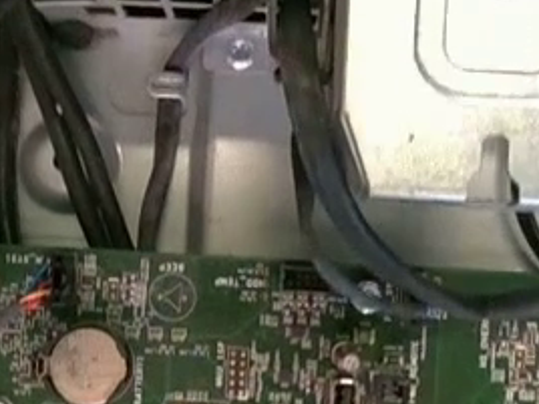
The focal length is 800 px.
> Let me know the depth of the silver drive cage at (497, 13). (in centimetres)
I'd say 12.4 cm.
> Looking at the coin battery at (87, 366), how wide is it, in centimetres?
Somewhere near 2.1 cm.
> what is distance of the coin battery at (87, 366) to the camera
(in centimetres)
The depth is 20.3 cm.
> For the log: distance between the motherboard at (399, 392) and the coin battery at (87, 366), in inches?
Looks like 3.1 in.
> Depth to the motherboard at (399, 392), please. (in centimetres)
I'd estimate 20.2 cm.
